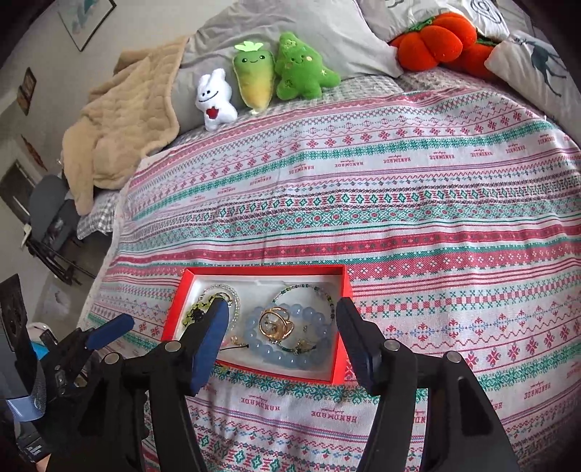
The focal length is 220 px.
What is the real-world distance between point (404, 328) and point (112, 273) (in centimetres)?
54.3

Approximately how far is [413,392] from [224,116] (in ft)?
2.252

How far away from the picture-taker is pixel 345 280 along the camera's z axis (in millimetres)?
169

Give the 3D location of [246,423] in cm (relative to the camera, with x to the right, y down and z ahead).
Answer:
(-3.7, 17.8, 16.8)

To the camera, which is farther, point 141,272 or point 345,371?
point 141,272

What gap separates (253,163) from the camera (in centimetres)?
38.2

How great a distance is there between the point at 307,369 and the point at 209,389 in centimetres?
13.4

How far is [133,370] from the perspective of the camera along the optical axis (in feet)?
0.194

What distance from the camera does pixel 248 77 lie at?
464 mm

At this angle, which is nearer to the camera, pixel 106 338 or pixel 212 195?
pixel 106 338

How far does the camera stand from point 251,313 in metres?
0.203

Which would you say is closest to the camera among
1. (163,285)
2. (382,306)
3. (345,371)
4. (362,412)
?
(362,412)

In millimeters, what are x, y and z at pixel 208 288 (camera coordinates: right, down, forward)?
(-85, 49, 237)

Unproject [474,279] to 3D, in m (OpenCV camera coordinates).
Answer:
(0.182, 0.033, 0.155)

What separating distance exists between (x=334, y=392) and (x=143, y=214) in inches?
23.25

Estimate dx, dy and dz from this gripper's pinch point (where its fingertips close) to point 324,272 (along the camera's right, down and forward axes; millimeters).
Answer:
(33, -13, 57)

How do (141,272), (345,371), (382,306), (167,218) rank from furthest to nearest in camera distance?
(167,218) > (141,272) > (382,306) > (345,371)

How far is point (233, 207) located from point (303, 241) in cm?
13.3

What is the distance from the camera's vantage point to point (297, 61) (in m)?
0.411

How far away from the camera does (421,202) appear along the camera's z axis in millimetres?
229

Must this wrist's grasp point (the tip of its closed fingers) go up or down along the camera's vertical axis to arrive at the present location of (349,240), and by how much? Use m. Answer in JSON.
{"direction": "up", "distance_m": 0.041}

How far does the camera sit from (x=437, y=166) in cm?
24.2

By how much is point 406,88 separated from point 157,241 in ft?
2.397

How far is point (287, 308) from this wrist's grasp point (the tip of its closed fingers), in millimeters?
60

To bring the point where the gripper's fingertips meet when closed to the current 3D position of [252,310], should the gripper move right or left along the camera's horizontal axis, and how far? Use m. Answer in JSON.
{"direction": "left", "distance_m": 0.032}

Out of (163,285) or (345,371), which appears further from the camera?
(163,285)

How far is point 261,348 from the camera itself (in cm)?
17.5
